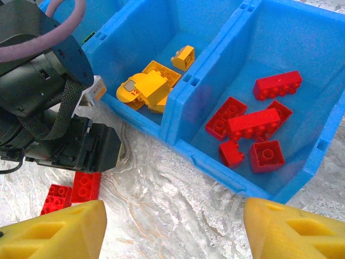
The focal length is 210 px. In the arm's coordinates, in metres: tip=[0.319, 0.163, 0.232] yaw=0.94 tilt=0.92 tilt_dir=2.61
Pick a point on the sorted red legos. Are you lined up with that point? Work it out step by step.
Sorted red legos: at (253, 124)
Going straight down, the gripper lands at: (196, 226)
Offset right in the image ≈ 0.082 m
Offset up in the image ≈ 0.115 m
Image right, in the arm's axes = (cos(yaw), sin(yaw)) = (cos(0.94), sin(0.94)) = (0.590, 0.808)
Image up, in the arm's axes = (-sin(yaw), cos(yaw)) = (-0.808, 0.590)
Move = offset right × image right + offset up × image up = 0.082 × (0.590, 0.808) + 0.115 × (-0.808, 0.590) = (-0.045, 0.134) m
Goal = tip + move = (0.319, 0.163) + (-0.045, 0.134) = (0.274, 0.297) m
Distance to move = √((-0.045)² + 0.134²) = 0.141 m
Lined up (within 0.02 m)? 0.141 ≥ 0.02, so no
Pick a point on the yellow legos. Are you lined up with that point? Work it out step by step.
Yellow legos: at (151, 87)
Going straight down, the gripper lands at: (196, 226)
Offset right in the image ≈ -0.048 m
Offset up in the image ≈ 0.181 m
Image right, in the arm's axes = (cos(yaw), sin(yaw)) = (cos(0.94), sin(0.94)) = (0.590, 0.808)
Image up, in the arm's axes = (-sin(yaw), cos(yaw)) = (-0.808, 0.590)
Move = offset right × image right + offset up × image up = -0.048 × (0.590, 0.808) + 0.181 × (-0.808, 0.590) = (-0.175, 0.068) m
Goal = tip + move = (0.319, 0.163) + (-0.175, 0.068) = (0.144, 0.231) m
Distance to move = √((-0.175)² + 0.068²) = 0.188 m
Lined up (within 0.02 m)? 0.188 ≥ 0.02, so no
